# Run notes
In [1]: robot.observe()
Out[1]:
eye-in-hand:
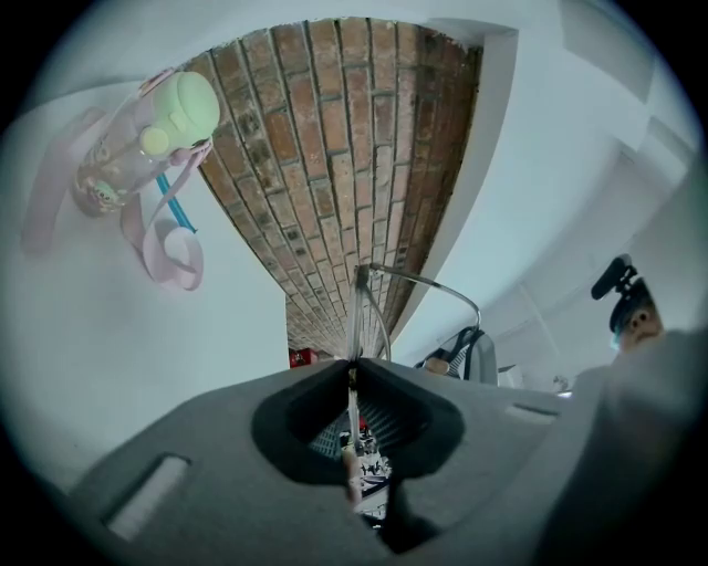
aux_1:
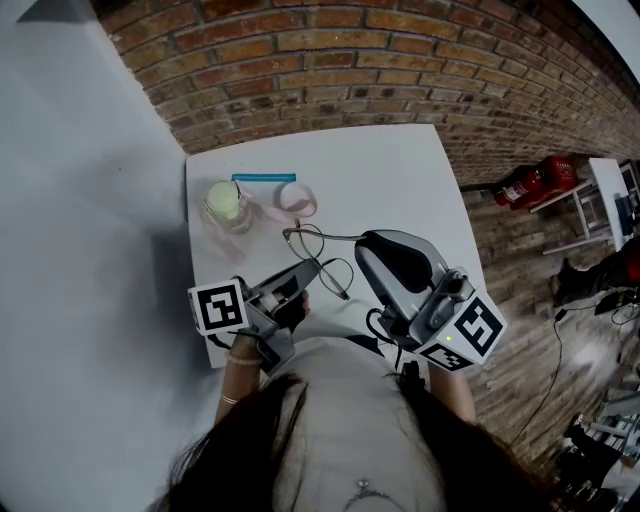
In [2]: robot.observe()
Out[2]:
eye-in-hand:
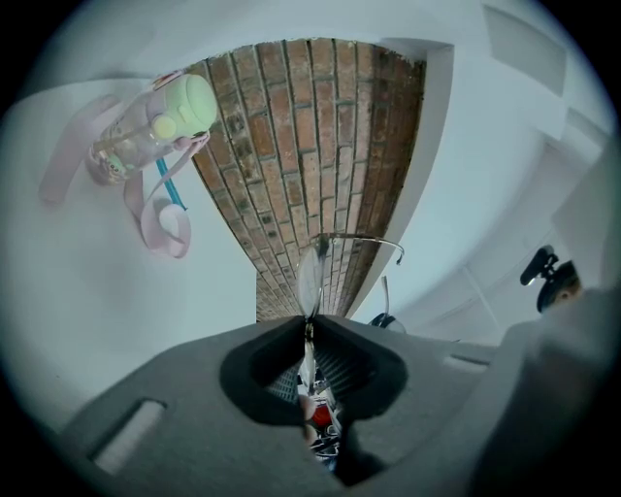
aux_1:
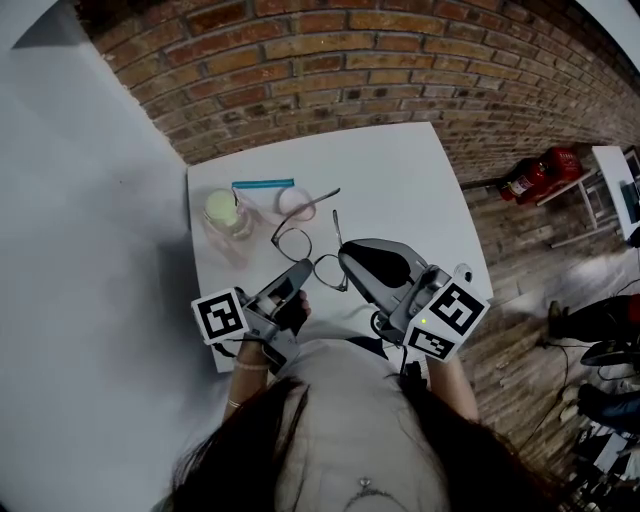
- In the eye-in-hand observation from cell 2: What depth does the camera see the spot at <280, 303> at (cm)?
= 117.9
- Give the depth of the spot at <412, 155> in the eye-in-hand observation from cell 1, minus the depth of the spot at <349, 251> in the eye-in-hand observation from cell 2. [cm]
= -45.0
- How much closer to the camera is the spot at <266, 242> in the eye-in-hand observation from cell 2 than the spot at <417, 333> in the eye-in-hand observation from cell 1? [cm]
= 94.1
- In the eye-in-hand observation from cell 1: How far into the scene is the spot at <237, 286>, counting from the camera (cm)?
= 38.9
